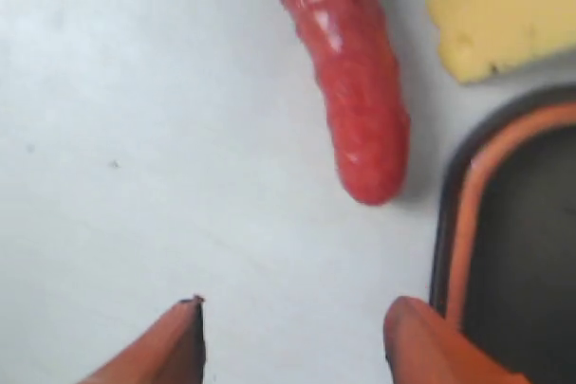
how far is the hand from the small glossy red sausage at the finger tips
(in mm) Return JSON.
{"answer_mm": 73}
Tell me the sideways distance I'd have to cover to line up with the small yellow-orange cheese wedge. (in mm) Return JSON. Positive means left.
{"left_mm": -65}
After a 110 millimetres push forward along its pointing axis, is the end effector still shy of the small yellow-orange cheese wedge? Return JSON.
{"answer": false}
